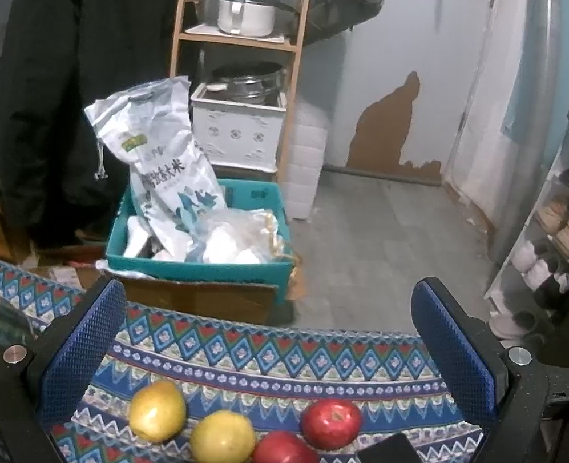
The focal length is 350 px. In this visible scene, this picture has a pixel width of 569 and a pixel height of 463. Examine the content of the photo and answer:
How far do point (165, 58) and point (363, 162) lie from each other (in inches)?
49.23

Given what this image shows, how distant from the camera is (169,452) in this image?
341 mm

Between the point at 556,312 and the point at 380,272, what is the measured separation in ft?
2.103

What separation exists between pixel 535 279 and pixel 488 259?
1.552 ft

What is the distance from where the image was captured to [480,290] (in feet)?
3.965

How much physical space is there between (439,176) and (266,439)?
5.971ft

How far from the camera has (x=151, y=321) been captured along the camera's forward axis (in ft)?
1.520

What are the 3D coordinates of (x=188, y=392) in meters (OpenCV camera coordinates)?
(-0.119, 0.212, 0.410)

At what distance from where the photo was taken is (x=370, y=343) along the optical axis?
0.493 metres

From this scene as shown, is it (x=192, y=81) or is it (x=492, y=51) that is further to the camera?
(x=492, y=51)

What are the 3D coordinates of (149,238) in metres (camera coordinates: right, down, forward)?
(-0.277, 0.020, 0.690)

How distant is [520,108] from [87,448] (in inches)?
71.85

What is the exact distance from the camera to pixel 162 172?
660 millimetres

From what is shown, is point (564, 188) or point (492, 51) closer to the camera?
point (564, 188)

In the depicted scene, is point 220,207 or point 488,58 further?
point 488,58

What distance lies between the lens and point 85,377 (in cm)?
7.9

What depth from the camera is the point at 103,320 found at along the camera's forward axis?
0.091m

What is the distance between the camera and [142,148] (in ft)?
1.975

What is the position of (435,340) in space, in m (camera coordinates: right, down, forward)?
(0.044, 0.033, 0.094)

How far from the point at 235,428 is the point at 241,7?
0.809 m

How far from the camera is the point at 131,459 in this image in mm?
317

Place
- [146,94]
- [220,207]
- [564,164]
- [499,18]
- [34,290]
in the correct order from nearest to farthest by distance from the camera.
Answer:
[34,290]
[146,94]
[220,207]
[564,164]
[499,18]

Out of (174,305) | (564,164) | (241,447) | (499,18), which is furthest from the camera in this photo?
(499,18)
